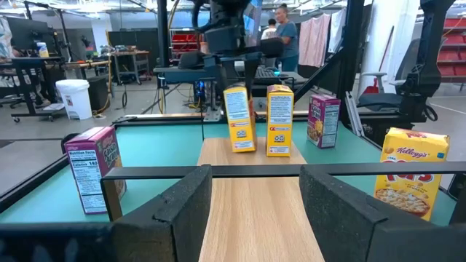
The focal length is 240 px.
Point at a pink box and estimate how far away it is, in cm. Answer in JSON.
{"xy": [92, 151], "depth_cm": 33.4}
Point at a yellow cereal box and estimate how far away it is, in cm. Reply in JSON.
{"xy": [280, 95], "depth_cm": 40.9}
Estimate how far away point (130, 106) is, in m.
3.808
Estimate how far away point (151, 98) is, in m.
4.233
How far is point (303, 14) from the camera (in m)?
3.769
